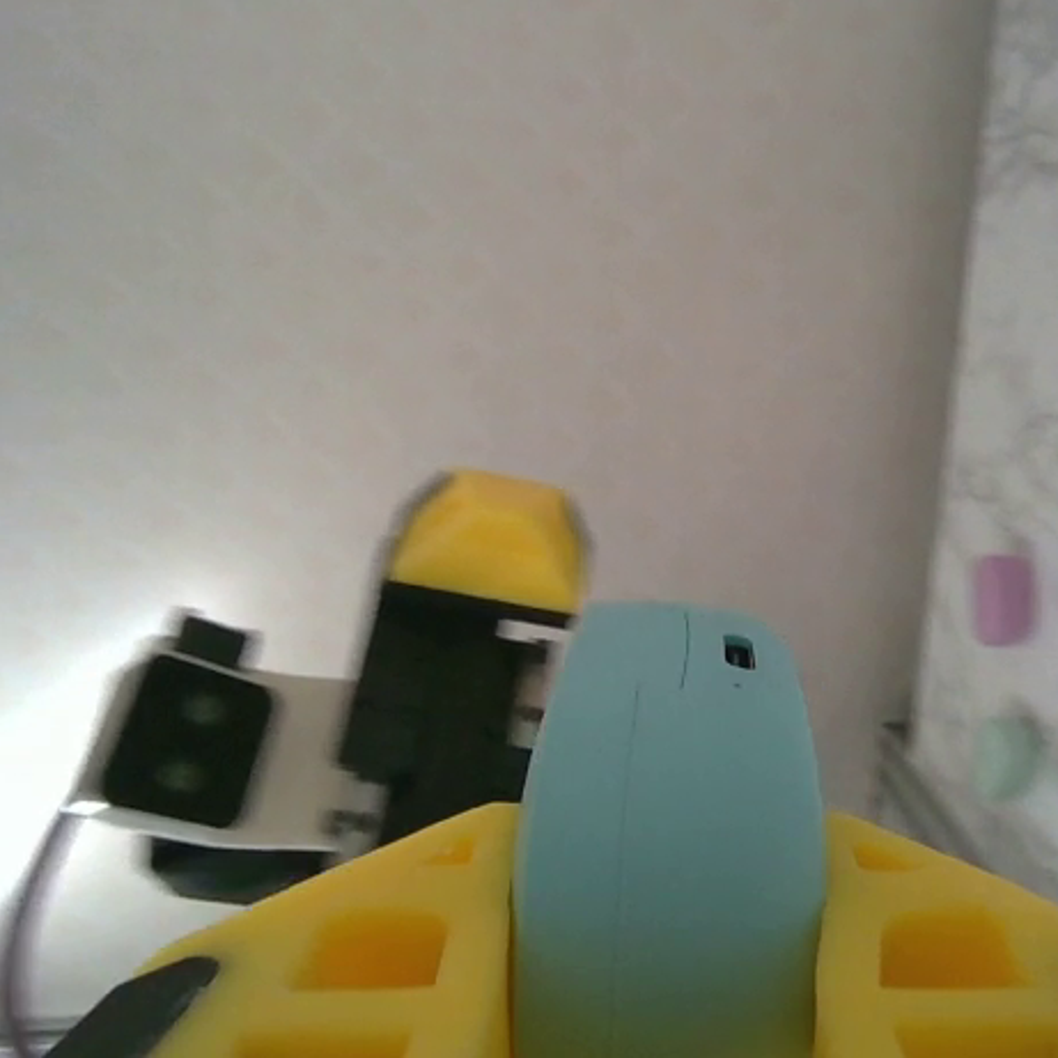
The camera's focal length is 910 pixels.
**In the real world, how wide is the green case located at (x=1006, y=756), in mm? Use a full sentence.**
For the green case located at (x=1006, y=756), the width is 44 mm.

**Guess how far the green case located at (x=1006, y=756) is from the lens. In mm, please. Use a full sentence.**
The depth of the green case located at (x=1006, y=756) is 558 mm.

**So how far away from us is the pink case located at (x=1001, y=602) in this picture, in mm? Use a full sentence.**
Relative to the camera, the pink case located at (x=1001, y=602) sits at a depth of 567 mm.

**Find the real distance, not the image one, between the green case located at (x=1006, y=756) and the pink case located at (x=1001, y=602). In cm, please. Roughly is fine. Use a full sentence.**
The 3D distance between the green case located at (x=1006, y=756) and the pink case located at (x=1001, y=602) comes to 9 cm.

